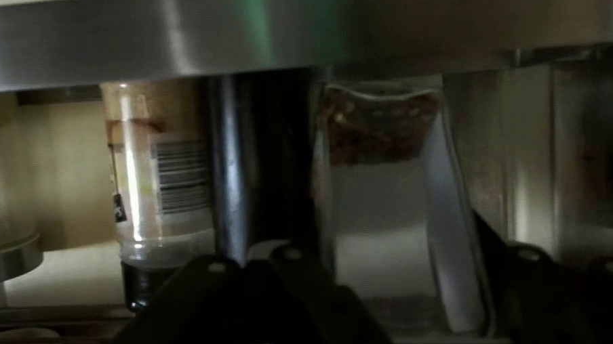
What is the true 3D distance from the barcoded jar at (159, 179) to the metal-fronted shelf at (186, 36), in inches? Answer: 2.5 in
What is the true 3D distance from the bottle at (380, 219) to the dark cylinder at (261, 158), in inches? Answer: 1.8 in
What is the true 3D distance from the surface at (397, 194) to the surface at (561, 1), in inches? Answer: 2.7 in
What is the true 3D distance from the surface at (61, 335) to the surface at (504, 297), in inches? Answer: 7.7 in
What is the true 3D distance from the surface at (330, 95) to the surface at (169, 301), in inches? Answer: 3.2 in
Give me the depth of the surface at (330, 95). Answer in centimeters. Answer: 15.5 cm
